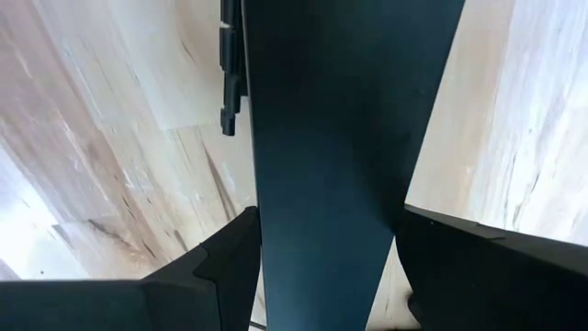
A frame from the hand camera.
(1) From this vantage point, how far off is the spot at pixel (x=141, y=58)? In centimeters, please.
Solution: Around 13.6 cm.
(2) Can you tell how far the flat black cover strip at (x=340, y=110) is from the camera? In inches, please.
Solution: 3.0 in from the camera.
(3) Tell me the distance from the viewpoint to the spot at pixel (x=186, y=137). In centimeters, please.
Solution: Somewhere near 15.9 cm.
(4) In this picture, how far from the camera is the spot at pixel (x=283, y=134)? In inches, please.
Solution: About 3.1 in from the camera.
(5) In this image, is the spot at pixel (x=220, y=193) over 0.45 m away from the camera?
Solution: no
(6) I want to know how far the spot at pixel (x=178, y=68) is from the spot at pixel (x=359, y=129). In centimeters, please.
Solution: 10.2 cm
